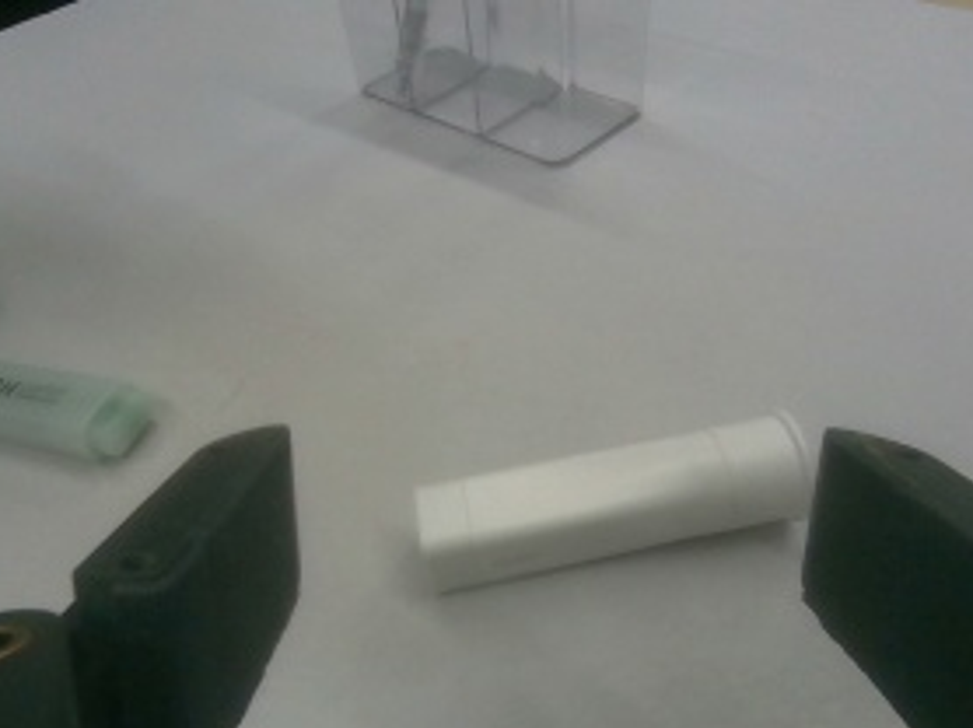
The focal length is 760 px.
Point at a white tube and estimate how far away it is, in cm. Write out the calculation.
Location: (537, 516)
Edges: (603, 453), (624, 552)
Span in the image = sqrt((624 - 603)^2 + (552 - 453)^2) = 101 px
Actual span: about 2.3 cm
Depth = focal length * actual span / span in the image = 760 * 2.3 / 101 = 17.3 cm
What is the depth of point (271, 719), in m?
0.165
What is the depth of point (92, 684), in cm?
6.5
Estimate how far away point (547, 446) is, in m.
0.208
